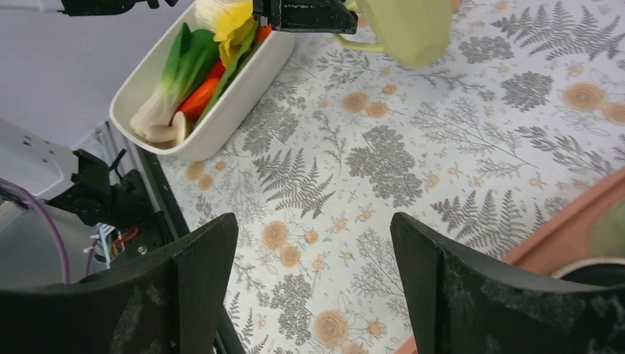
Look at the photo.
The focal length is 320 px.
- Guess how far point <173, 88> is from the lens. Give it in cm.
- 57 centimeters.
- What distance is point <0, 244> from the camera at? Give it in cm.
- 69 centimeters.
- Can you tell how far point <564, 240> is from the camera? Give it in cm.
- 31 centimeters.
- What's the camera depth reading for point <106, 167>? Give it in cm.
- 50 centimeters.
